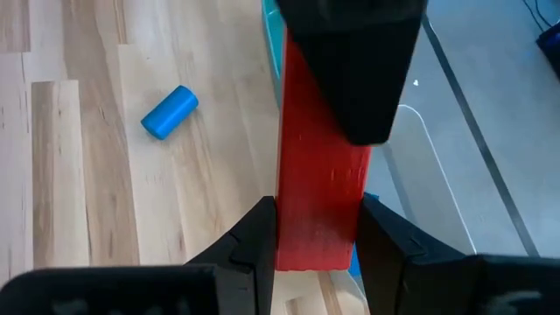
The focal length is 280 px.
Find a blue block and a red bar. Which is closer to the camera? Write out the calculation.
Blue block: at (176, 108), depth ≈ 31.6 cm
Red bar: at (321, 163), depth ≈ 8.9 cm
Comparison: 8.9 < 31.6
Closer to the camera: red bar
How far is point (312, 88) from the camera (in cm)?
8.2
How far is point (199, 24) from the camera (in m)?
0.389
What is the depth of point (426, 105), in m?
1.631
